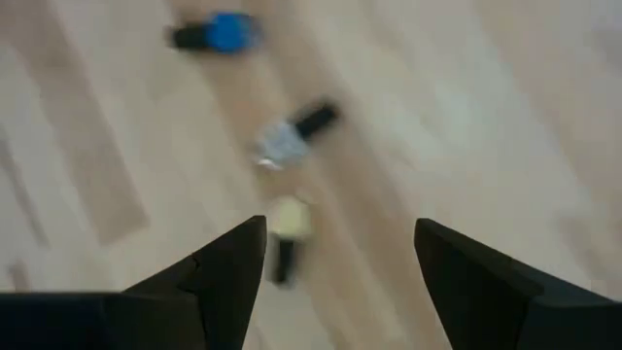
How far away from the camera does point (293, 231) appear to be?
20.3cm

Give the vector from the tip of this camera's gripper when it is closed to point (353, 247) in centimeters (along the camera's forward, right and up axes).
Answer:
(9.6, 1.8, -2.8)

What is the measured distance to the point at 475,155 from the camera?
193 millimetres

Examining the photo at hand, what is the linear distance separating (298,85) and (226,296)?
0.17m

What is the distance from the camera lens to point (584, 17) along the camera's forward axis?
0.18m

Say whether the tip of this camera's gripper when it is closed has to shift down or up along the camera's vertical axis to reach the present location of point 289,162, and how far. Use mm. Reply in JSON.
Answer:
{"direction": "up", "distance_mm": 28}

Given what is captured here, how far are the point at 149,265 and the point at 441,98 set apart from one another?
0.24 metres

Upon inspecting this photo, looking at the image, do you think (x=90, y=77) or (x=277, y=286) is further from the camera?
(x=90, y=77)

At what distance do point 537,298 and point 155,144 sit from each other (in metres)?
0.25

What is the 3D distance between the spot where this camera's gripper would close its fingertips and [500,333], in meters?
0.06

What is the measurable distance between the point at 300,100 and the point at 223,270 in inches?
6.55

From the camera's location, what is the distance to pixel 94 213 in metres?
0.25

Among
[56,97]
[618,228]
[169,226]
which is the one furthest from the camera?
[56,97]

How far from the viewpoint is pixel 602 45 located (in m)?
0.18

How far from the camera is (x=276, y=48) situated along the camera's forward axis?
0.22m

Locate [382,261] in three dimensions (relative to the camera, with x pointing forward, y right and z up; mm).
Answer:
(201, 46, -54)

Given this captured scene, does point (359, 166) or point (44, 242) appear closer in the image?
point (359, 166)

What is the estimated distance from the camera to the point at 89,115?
0.26 meters

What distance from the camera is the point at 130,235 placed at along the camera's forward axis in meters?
0.24

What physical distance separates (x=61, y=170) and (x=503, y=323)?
31.5 cm

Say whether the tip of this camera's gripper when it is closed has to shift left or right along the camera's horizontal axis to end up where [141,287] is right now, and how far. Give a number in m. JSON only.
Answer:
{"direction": "left", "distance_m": 0.043}

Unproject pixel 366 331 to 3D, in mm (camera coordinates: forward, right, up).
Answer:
(201, 36, -100)

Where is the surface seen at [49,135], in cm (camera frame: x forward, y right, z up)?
(26.3, -22.1, 3.4)

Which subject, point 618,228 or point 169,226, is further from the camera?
point 169,226

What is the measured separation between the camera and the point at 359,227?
0.20 metres

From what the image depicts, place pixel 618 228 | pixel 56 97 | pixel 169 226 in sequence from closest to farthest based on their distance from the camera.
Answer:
1. pixel 618 228
2. pixel 169 226
3. pixel 56 97
